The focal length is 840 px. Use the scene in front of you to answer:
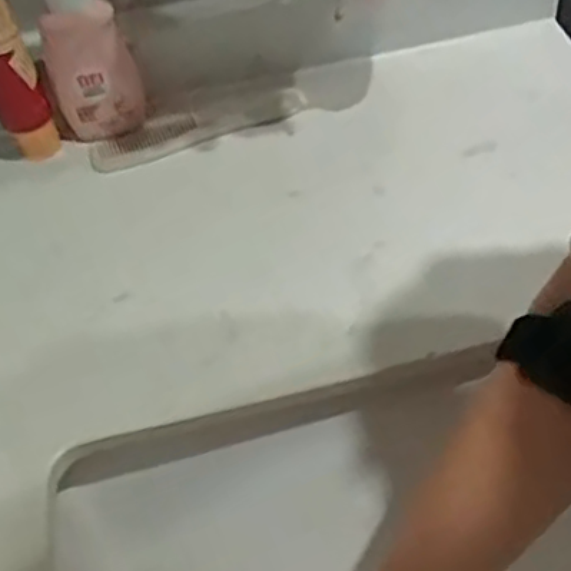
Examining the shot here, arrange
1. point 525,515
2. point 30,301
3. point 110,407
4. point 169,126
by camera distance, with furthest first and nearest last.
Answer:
1. point 169,126
2. point 30,301
3. point 110,407
4. point 525,515

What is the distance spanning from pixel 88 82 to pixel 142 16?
0.07 m

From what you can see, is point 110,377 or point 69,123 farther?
point 69,123

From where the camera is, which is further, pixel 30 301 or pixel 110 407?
pixel 30 301

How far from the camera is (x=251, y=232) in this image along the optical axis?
513 mm

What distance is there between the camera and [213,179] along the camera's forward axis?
548mm

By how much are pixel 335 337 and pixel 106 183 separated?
199 millimetres

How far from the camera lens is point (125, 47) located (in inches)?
21.40

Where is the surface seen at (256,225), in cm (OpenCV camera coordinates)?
(-1.7, -3.7, 51.8)

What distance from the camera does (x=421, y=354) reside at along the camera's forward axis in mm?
436

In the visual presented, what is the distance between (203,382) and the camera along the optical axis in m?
0.44

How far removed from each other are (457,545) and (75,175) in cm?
35.3

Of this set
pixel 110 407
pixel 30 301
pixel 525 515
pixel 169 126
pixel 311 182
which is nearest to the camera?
pixel 525 515

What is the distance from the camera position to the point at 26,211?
54.1 centimetres

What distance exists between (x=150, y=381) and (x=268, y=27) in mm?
280

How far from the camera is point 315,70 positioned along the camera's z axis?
606mm

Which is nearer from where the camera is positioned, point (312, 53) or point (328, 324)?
point (328, 324)

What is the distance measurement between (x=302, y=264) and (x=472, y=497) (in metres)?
0.19

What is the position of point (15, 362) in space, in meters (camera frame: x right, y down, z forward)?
(-0.146, 0.042, 0.455)

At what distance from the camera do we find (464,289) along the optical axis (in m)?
0.46

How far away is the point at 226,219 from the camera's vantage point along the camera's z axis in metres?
0.52

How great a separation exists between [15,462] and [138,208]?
187mm

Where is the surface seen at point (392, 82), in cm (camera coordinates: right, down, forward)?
(7.6, -14.3, 59.6)
